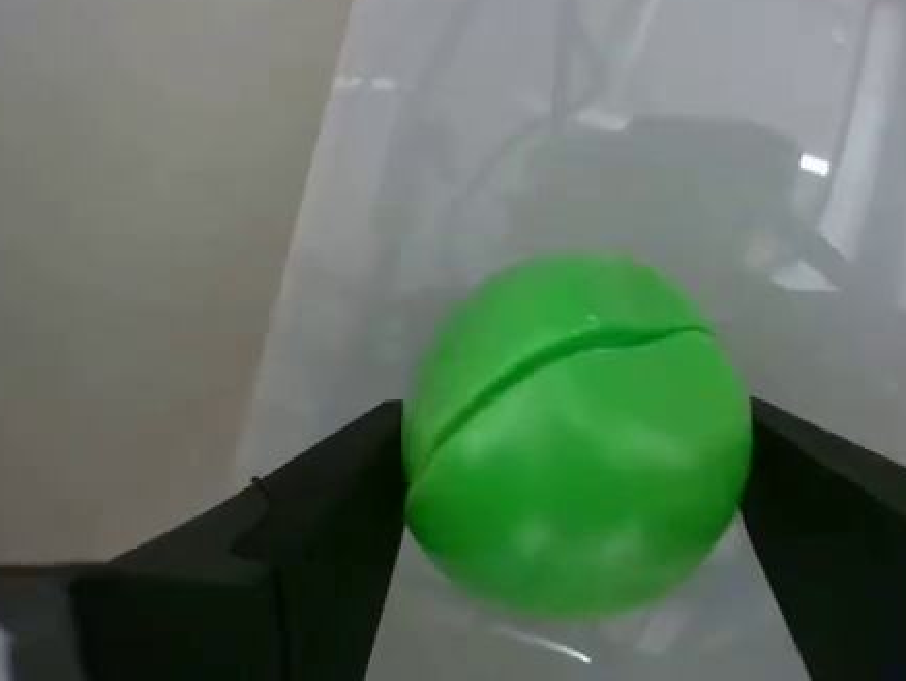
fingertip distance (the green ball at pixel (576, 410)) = 1in.
